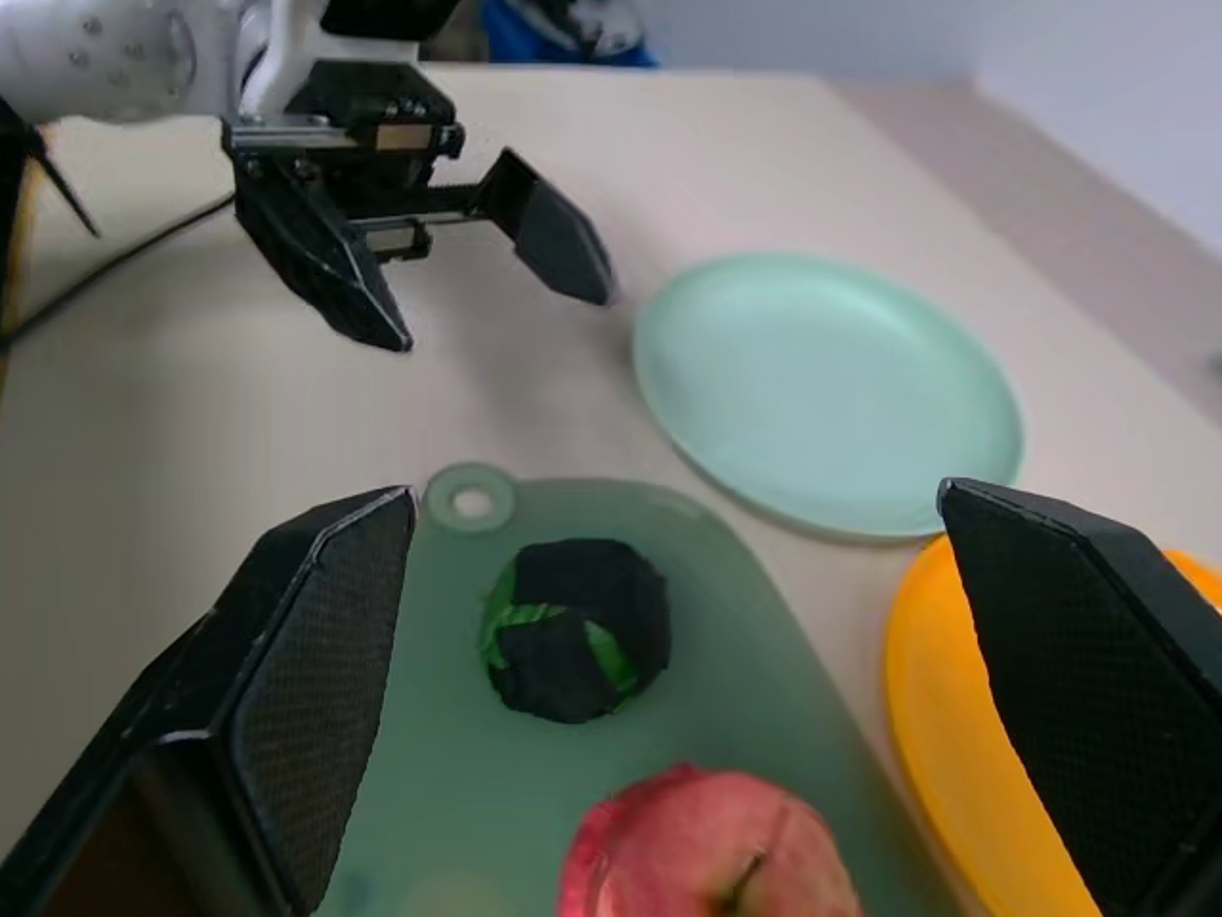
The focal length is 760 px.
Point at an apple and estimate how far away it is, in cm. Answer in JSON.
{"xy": [707, 860], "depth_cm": 17.5}
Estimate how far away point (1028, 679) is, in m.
0.081
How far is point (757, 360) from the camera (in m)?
0.404
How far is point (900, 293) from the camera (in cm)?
44.0
